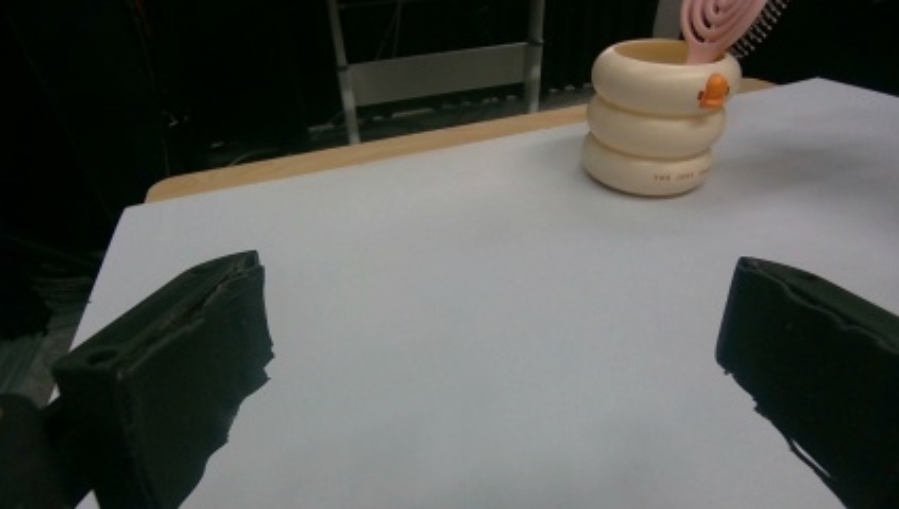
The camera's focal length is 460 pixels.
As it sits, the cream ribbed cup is 97 mm tall.
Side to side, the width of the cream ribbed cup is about 91 mm.
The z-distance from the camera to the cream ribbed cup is 320 mm.
